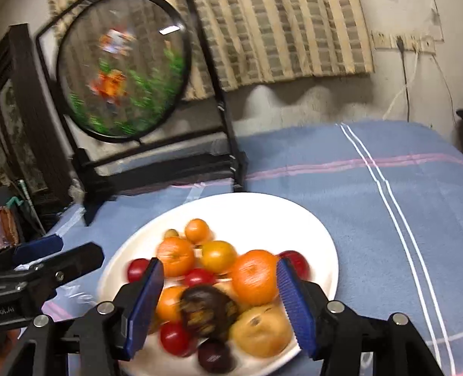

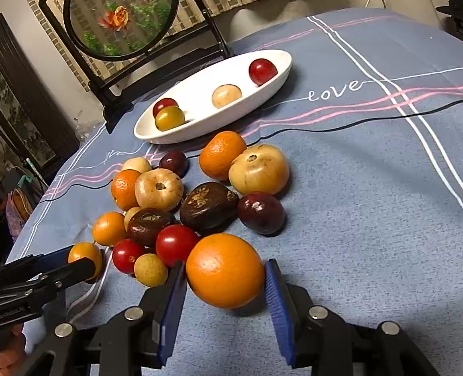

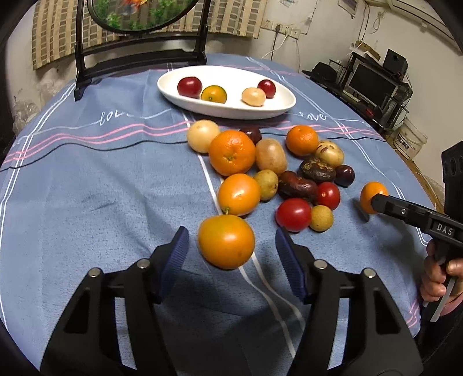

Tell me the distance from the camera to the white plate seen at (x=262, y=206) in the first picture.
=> Along the camera's viewing axis, the white plate seen at (x=262, y=206) in the first picture is 29.2 cm out.
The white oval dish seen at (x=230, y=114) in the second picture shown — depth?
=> Measured from the camera, the white oval dish seen at (x=230, y=114) in the second picture shown is 25.6 cm away.
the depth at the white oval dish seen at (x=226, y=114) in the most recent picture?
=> The distance from the camera to the white oval dish seen at (x=226, y=114) in the most recent picture is 22.3 cm.
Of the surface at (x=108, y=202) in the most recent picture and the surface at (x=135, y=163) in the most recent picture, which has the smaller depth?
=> Of the surface at (x=108, y=202) in the most recent picture and the surface at (x=135, y=163) in the most recent picture, the lower depth value goes to the surface at (x=108, y=202) in the most recent picture.
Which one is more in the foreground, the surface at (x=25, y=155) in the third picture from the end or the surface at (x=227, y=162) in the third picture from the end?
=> Of the surface at (x=25, y=155) in the third picture from the end and the surface at (x=227, y=162) in the third picture from the end, the one in front from the camera's view is the surface at (x=227, y=162) in the third picture from the end.
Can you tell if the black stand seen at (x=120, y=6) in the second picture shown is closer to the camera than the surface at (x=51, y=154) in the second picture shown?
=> yes
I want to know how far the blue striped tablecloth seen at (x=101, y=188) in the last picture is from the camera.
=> From the lens, the blue striped tablecloth seen at (x=101, y=188) in the last picture is about 13.2 cm away.
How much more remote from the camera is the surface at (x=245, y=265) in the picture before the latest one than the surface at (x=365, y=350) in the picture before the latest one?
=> The front-to-back separation from the surface at (x=365, y=350) in the picture before the latest one back to the surface at (x=245, y=265) in the picture before the latest one is 4.7 cm.
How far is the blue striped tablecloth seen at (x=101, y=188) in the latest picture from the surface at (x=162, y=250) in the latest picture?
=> The estimated distance from the surface at (x=162, y=250) in the latest picture to the blue striped tablecloth seen at (x=101, y=188) in the latest picture is 10.2 cm.
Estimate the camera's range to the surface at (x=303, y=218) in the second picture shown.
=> The estimated depth of the surface at (x=303, y=218) in the second picture shown from the camera is 15.7 cm.
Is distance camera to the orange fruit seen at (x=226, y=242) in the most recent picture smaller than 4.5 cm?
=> no
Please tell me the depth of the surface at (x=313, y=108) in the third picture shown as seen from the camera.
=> The camera's distance to the surface at (x=313, y=108) in the third picture shown comes out to 35.4 cm.
